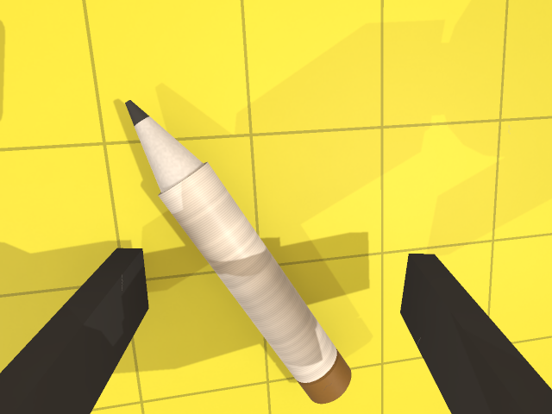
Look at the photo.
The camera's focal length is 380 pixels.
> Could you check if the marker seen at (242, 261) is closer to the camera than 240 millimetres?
Yes.
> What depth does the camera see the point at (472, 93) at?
Roughly 113 millimetres.
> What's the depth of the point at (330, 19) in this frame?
102 millimetres or so.
